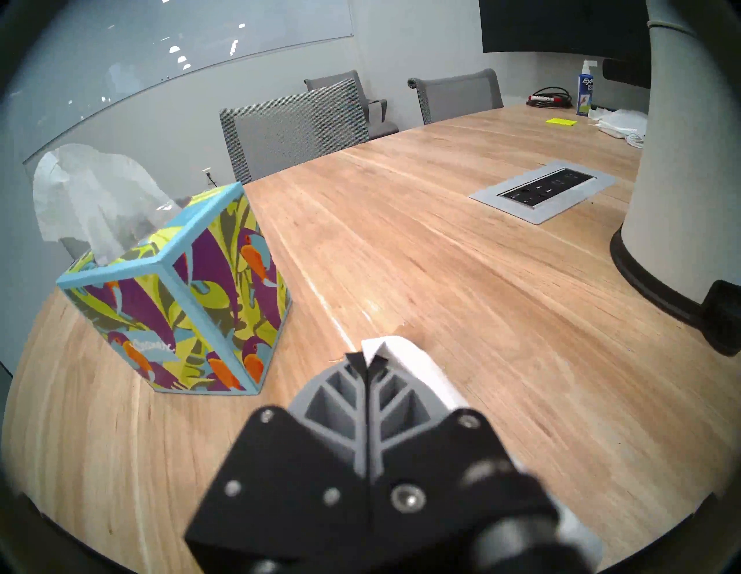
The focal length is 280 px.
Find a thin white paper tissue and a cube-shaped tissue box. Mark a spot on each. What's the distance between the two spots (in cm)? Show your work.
Thin white paper tissue: at (96, 198), depth: about 14.6 cm
Cube-shaped tissue box: at (191, 305), depth: about 15.4 cm
Difference across the image: about 9.8 cm
Depth difference = 15.4 - 14.6 = 0.8 cm
Total distance = sqrt(difference across the image^2 + depth difference^2) = sqrt(9.8^2 + 0.8^2) = 9.8 cm
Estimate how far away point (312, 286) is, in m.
0.308
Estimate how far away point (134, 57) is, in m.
1.353
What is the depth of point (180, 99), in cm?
165.8
